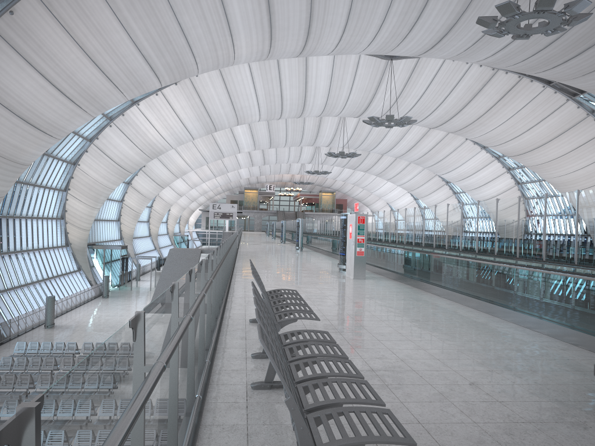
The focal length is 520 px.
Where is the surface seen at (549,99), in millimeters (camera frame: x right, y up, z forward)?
(20199, 9925, 41226)

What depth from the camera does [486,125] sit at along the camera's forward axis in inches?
1794

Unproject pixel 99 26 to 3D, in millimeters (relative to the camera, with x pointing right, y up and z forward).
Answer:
(-8453, 8378, 21950)

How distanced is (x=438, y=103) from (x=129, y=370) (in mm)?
44854

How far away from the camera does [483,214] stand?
500 inches

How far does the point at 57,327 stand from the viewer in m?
30.5

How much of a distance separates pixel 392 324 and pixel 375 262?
9.40 m

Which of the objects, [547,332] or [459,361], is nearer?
[459,361]

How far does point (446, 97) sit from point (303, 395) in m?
43.1

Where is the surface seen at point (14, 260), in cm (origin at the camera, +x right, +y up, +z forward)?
(-1782, -236, 3241)

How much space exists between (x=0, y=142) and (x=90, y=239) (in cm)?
2626

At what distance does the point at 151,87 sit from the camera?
92.7 feet

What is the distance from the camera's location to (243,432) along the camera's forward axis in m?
3.46

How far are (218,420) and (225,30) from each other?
23.8 m

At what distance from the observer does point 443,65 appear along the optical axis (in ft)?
130

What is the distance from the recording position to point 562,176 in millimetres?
48021

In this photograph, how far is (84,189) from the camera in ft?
137

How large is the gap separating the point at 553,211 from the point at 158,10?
1885cm

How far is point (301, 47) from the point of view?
2854 centimetres

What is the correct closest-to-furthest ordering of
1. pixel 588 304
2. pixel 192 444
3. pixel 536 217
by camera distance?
1. pixel 192 444
2. pixel 588 304
3. pixel 536 217

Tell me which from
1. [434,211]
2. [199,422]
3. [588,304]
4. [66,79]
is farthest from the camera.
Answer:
[66,79]

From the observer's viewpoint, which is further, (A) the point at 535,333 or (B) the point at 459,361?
(A) the point at 535,333

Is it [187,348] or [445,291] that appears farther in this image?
[445,291]
